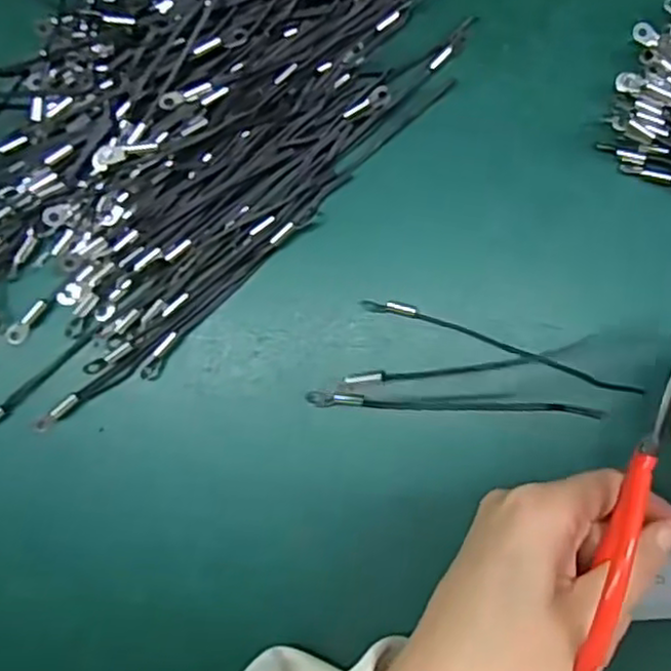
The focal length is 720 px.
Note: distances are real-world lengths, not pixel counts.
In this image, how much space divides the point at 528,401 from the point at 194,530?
6.02 inches

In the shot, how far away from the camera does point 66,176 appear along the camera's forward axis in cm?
33.4

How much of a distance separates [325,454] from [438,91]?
16.8 centimetres

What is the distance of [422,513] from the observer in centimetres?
30.8

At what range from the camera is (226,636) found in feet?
1.029

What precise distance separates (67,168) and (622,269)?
245 mm

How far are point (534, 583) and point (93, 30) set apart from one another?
292mm

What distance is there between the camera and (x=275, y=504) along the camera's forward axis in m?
0.320

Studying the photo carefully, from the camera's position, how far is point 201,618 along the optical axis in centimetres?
31.8

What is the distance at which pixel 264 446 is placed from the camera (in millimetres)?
322

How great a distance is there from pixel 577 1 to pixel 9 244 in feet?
0.899

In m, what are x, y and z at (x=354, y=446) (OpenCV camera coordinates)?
(0.010, 0.048, 0.316)

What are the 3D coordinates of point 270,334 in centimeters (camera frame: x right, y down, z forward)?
(-2.6, -0.1, 32.5)

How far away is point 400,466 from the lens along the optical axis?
31.2 cm

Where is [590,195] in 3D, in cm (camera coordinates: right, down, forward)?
(11.4, -6.3, 30.5)

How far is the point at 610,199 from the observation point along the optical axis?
303 mm

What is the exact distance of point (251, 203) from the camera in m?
0.325

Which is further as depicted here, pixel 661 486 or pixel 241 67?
pixel 241 67

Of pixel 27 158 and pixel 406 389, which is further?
pixel 27 158

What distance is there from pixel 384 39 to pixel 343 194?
0.074 metres
